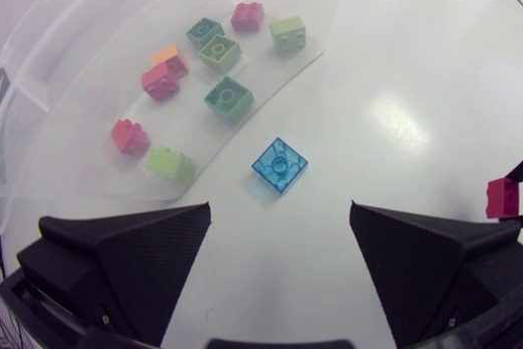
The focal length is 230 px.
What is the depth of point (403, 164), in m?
0.188
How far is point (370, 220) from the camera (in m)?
0.086
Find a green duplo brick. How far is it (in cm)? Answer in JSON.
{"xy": [206, 28], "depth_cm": 8.1}
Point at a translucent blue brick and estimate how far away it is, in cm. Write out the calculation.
Location: (281, 163)
Edge pixels: (265, 150), (294, 177)
Size in pixels = sqrt((294 - 265)^2 + (177 - 150)^2) = 40 px
Real size: about 3.1 cm
Distance from the camera = focal length * real size / size in pixels = 230 * 3.1 / 40 = 17.8 cm
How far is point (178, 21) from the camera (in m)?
0.065
